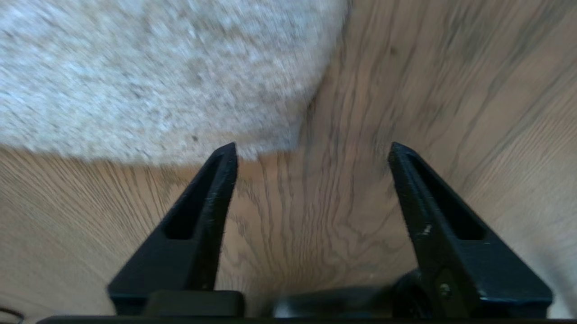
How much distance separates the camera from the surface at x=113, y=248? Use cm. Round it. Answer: 34 centimetres
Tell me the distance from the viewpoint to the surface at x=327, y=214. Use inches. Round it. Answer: 12 inches
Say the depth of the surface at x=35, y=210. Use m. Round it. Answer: 0.27 metres
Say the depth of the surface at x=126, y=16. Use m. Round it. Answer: 0.12 metres
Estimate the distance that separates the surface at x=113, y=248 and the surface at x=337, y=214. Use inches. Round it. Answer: 10 inches
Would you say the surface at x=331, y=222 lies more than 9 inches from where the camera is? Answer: yes
